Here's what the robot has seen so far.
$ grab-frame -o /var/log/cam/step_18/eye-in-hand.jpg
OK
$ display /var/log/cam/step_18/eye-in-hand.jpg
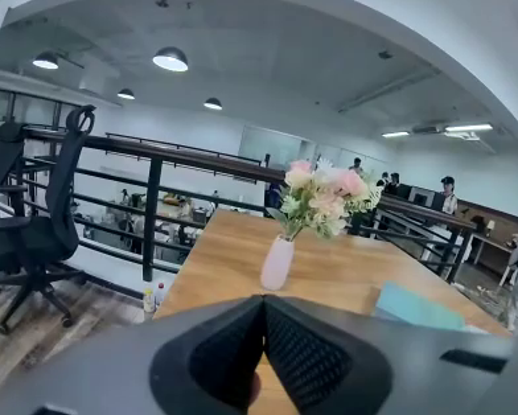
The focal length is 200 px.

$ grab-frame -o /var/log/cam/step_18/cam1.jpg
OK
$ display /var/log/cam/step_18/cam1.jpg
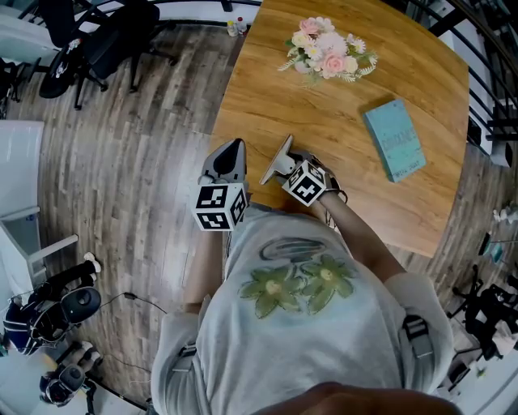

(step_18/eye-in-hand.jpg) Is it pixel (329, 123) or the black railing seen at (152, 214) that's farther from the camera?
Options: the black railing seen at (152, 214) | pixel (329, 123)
pixel (329, 123)
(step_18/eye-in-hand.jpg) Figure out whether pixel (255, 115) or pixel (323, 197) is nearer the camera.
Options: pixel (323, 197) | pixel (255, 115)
pixel (323, 197)
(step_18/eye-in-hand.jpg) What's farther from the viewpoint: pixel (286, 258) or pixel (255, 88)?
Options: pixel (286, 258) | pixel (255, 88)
pixel (255, 88)
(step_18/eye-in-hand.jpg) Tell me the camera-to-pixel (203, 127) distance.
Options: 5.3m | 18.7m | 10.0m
5.3m
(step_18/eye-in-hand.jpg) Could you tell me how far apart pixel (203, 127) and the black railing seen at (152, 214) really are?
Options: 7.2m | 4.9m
4.9m
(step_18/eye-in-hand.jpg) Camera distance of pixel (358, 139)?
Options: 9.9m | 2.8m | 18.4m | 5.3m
5.3m
